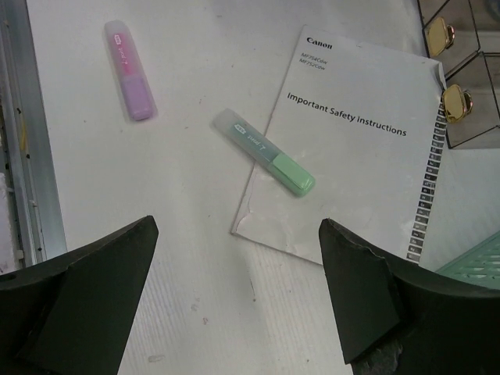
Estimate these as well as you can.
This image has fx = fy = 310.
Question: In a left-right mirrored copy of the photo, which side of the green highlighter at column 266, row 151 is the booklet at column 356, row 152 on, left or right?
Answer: Left.

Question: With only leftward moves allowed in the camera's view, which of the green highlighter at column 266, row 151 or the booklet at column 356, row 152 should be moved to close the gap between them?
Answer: The booklet.

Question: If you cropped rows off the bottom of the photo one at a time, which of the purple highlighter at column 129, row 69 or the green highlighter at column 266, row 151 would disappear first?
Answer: The green highlighter.

